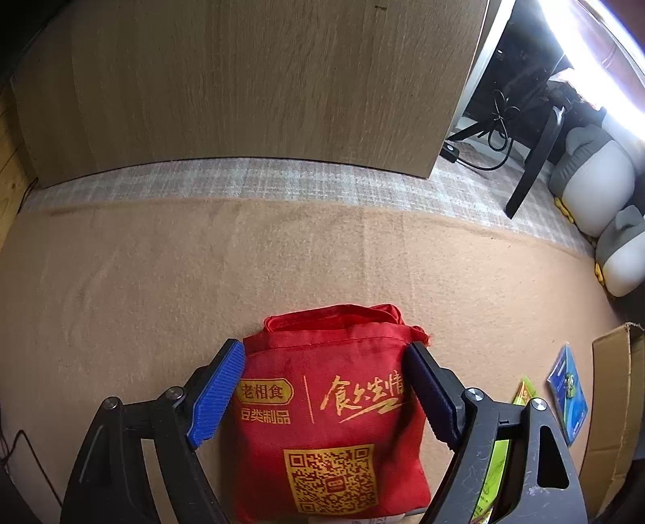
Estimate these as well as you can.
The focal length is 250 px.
[request] Can you tell if the spot at pixel (309, 144) is more than 90 millimeters away from the camera? (yes/no)
[reply] Yes
[request] Depth-wise, the red bag located at (331, 419) or the tan mat located at (161, 282): which comes first?
[reply] red bag
[request] Could you check if the spot at pixel (505, 346) is closer to the camera than 260 millimeters? (yes/no)
[reply] Yes
